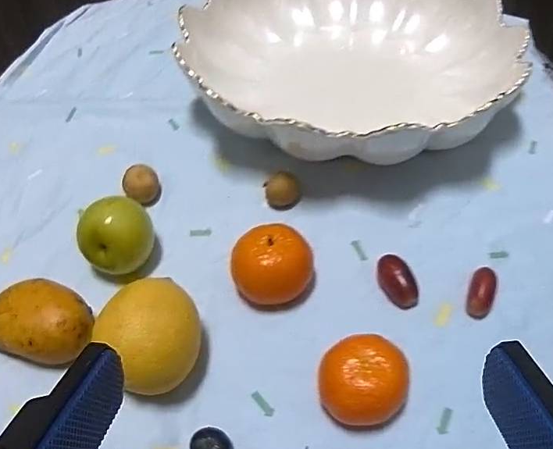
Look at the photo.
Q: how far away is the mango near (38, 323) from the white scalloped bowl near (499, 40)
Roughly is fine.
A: Approx. 397 mm.
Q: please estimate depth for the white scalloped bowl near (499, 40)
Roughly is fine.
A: Approx. 355 mm.
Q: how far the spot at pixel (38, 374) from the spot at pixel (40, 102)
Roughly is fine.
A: Approx. 268 mm.
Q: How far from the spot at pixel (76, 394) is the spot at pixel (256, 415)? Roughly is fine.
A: Approx. 163 mm.
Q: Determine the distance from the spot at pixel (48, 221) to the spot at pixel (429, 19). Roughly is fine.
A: Approx. 377 mm.
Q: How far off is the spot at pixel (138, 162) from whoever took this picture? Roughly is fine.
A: Approx. 356 mm.
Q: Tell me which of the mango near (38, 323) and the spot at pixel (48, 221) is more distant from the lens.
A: The spot at pixel (48, 221).
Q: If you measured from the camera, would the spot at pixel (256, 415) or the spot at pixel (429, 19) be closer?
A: The spot at pixel (256, 415).
